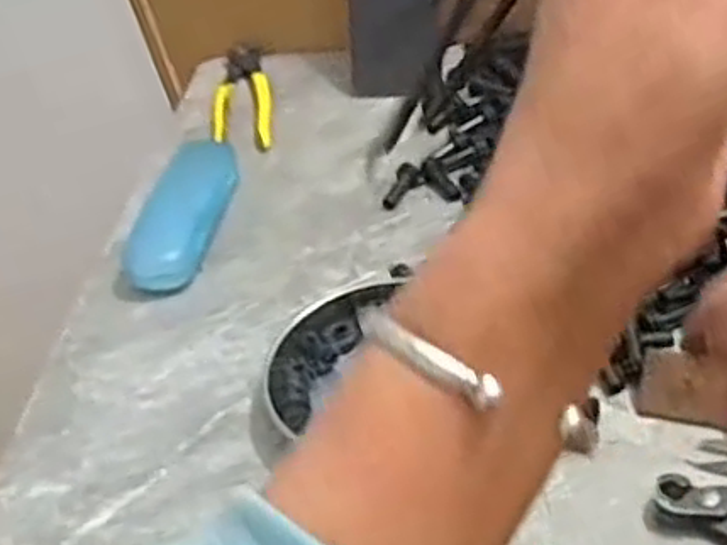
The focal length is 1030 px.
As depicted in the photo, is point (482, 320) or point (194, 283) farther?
point (194, 283)

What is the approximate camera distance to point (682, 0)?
8.05 inches

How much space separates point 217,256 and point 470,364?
512mm

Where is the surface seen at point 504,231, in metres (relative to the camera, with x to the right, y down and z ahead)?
(0.030, -0.009, 0.218)

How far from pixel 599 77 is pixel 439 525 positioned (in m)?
0.103

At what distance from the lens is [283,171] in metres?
0.793

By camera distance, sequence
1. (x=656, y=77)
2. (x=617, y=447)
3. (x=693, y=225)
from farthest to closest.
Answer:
(x=617, y=447)
(x=693, y=225)
(x=656, y=77)

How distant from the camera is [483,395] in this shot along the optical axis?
21.7cm

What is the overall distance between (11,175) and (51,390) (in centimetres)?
96.2

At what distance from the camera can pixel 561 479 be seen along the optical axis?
20.94 inches

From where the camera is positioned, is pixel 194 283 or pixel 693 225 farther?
pixel 194 283

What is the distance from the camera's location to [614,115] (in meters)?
0.209

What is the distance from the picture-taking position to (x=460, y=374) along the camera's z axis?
0.714 ft

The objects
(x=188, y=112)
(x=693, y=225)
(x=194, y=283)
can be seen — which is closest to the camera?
(x=693, y=225)

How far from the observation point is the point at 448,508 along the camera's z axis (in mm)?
223

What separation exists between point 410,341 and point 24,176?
1427 mm

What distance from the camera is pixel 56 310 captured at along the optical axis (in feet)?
5.399

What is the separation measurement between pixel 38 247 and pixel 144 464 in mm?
1116

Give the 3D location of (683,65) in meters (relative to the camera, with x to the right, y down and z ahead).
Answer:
(0.066, -0.043, 0.207)

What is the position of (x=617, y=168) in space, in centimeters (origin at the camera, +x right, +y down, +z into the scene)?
(5.3, -2.2, 21.1)

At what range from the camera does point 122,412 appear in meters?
0.617

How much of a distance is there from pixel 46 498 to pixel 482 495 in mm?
403

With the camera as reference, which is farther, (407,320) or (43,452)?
(43,452)
